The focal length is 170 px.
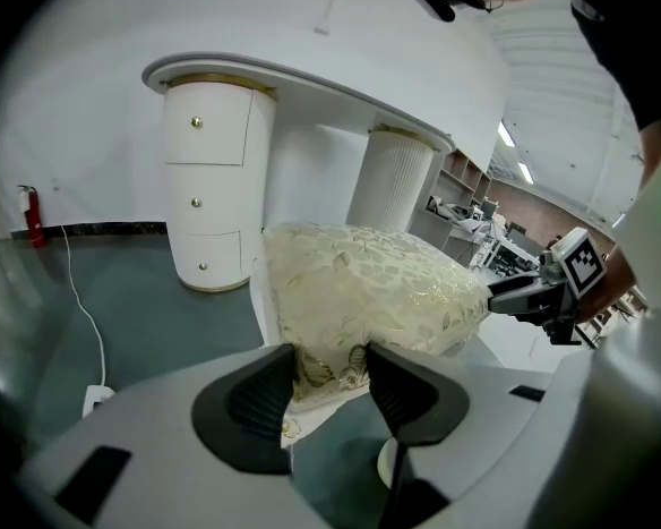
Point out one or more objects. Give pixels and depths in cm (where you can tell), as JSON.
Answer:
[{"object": "drawer pedestal", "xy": [206, 185], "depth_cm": 40.0}, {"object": "white dressing table", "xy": [308, 82]}]

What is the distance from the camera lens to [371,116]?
454 millimetres

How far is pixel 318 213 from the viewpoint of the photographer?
105.6cm

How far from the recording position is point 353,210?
734 millimetres

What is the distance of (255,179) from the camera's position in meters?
0.507

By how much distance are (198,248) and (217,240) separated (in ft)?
0.241

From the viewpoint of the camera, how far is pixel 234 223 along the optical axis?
522mm

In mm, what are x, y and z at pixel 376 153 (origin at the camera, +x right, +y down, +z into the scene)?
(178, -431, 579)

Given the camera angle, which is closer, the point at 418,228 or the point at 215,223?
the point at 215,223

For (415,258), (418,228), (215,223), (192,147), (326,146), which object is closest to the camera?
(415,258)

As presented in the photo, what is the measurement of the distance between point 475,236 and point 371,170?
3.218 feet

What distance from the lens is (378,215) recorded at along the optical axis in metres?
0.669

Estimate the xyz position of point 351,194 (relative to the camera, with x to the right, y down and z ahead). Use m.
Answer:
(0.136, -0.456, 1.052)

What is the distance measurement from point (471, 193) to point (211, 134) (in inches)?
73.78

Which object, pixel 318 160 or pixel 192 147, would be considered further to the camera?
pixel 318 160

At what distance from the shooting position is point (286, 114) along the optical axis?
2.242 feet

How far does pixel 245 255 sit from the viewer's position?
0.618m

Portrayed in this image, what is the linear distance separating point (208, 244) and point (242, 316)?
280 millimetres
